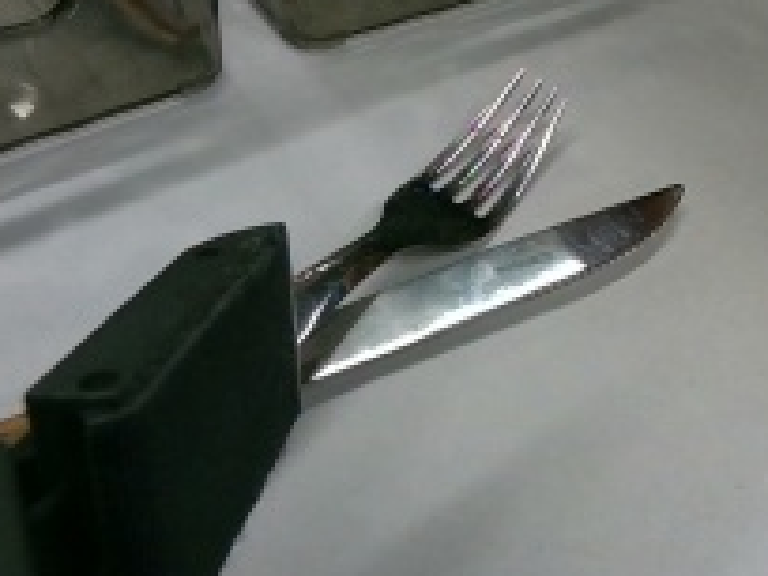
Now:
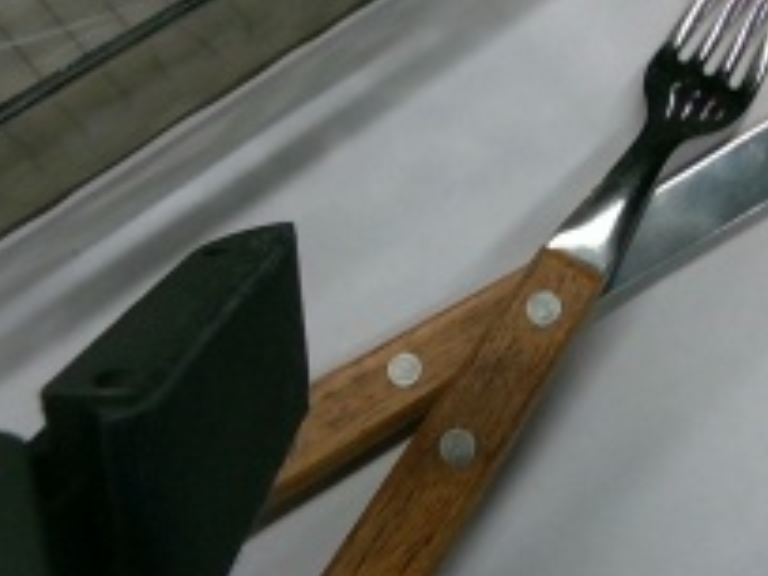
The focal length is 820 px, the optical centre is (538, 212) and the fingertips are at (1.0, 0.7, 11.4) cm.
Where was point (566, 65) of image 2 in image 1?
[320, 184]
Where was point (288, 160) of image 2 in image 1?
[7, 234]
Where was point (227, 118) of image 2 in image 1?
out of view
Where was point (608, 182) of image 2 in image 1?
[316, 284]
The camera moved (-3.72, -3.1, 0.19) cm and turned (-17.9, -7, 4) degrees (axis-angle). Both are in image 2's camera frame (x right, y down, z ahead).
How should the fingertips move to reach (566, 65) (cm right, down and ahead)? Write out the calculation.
Match in image 1: (320, 184)
Lens distortion: small
Without the rotation = (320, 184) rotated by (17.9, 7, -4) degrees = (405, -67)
Disparity in x = 405 - 566 = -161 px
Pixels from centre = 405 - 538 = -133 px
Depth = (focal length * move right - pixels from centre * move ahead) / disparity = (820 * (-3.72) - (-133) * 0.19) / (-161) = (-3050.4 - (-25.27)) / (-161) = -3025.13 / (-161) = 18.8 cm
Right of the camera = (x - centre x) * depth / focal length = (566 - 538) * 18.8 / 820 = 0.6 cm
Down from the camera = (y - centre y) * depth / focal length = (65 - 212) * 18.8 / 820 = -3.4 cm
Offset = (right, down, depth) - fingertips = (0.6, -3.4, 18.8) - (1.0, 0.7, 11.4) = (-0.4, -4.1, 7.4) cm
Between the fingers? no
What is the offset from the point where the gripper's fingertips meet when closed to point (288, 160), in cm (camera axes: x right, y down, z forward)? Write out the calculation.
Match in image 1: (7, 234)
Lens distortion: small
Without the rotation = (7, 234) rotated by (17.9, 7, -4) degrees = (119, 12)
Disparity in x = 119 - 288 = -169 px
Pixels from centre = 119 - 538 = -419 px
Depth = (focal length * move right - pixels from centre * move ahead) / disparity = (820 * (-3.72) - (-419) * 0.19) / (-169) = (-3050.4 - (-79.61)) / (-169) = -2970.79 / (-169) = 17.6 cm
Right of the camera = (x - centre x) * depth / focal length = (288 - 538) * 17.6 / 820 = -5.4 cm
Down from the camera = (y - centre y) * depth / focal length = (160 - 212) * 17.6 / 820 = -1.1 cm
Offset = (right, down, depth) - fingertips = (-5.4, -1.1, 17.6) - (1.0, 0.7, 11.4) = (-6.4, -1.8, 6.2) cm
Between the fingers? no
